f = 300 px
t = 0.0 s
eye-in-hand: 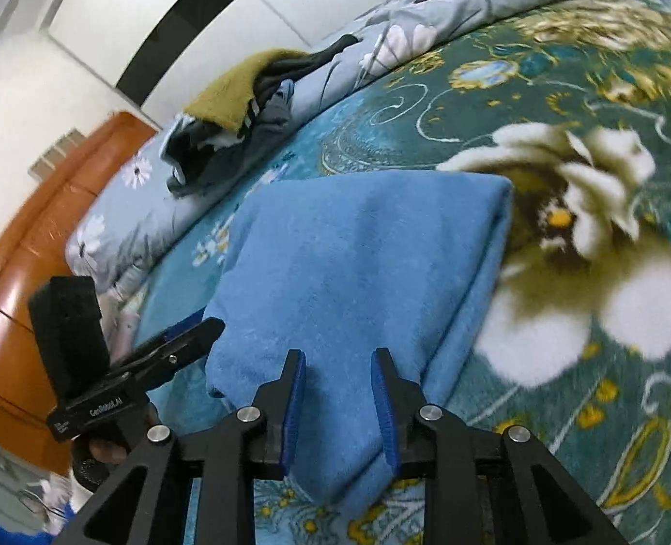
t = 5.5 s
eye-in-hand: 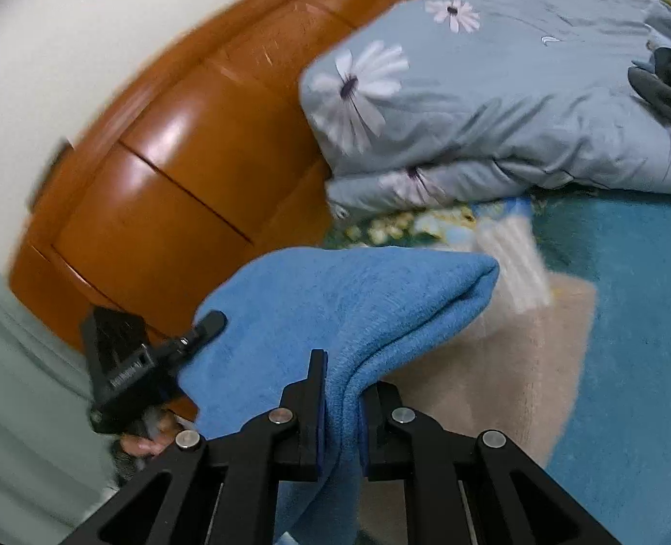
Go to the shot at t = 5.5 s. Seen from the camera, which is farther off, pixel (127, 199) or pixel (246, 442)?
Pixel (127, 199)

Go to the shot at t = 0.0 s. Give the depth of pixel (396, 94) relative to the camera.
30.2 centimeters

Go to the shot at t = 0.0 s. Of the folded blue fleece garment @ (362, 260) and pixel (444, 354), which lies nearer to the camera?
Pixel (444, 354)

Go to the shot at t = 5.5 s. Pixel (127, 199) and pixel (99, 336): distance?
38.0 centimeters

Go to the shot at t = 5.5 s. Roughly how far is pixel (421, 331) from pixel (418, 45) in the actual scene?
55.1 centimeters

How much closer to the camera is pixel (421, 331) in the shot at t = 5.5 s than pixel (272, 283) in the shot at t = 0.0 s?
7.5 centimeters

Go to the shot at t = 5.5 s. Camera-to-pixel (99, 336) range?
19.7 centimeters

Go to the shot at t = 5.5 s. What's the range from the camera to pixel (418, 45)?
40.6 centimeters

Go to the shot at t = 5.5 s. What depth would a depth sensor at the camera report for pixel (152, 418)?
20.5 centimeters

